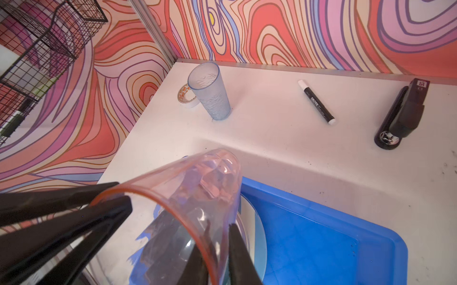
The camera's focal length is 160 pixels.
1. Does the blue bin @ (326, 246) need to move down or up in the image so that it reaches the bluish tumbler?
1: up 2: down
1
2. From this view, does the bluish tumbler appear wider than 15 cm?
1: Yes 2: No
2
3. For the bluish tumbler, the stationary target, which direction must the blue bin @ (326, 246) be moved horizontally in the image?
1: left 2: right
1
